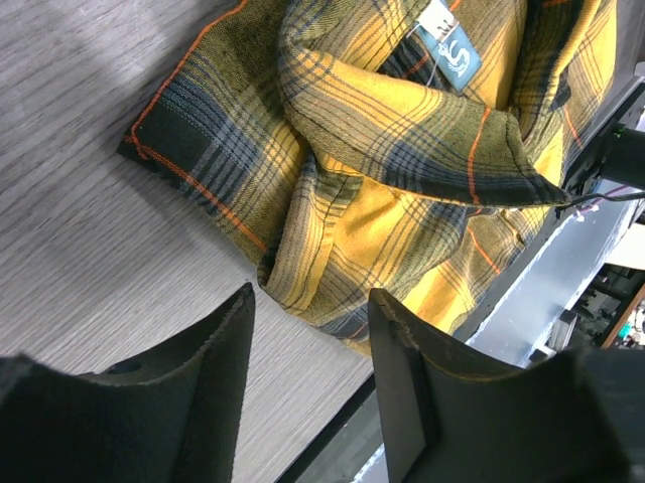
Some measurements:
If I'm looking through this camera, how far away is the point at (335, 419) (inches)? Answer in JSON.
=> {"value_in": 13.1}
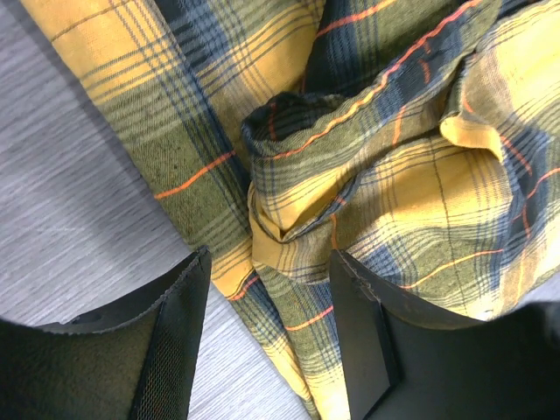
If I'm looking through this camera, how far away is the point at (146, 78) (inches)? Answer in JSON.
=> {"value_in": 4.8}
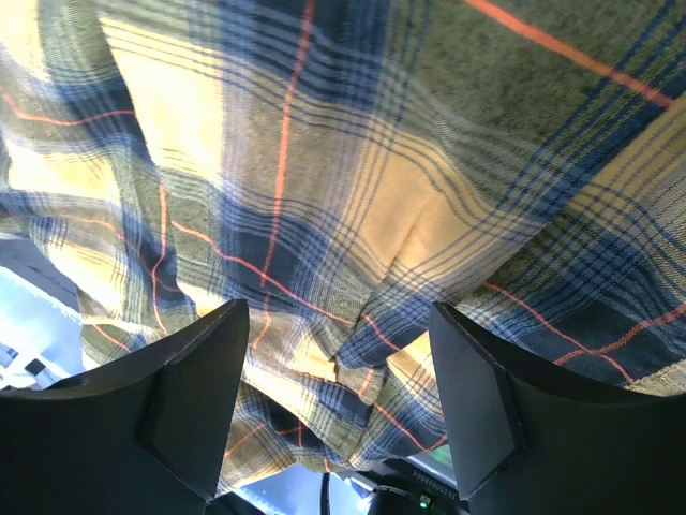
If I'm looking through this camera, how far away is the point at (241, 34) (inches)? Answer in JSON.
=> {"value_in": 4.5}
